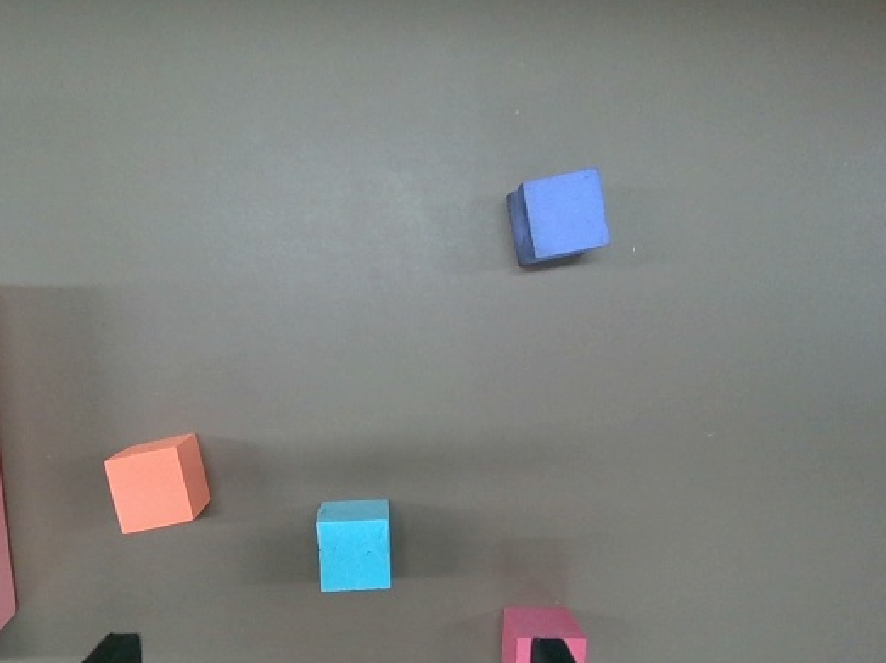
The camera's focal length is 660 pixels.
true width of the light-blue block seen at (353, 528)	2.2 inches
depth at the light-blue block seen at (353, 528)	20.6 inches
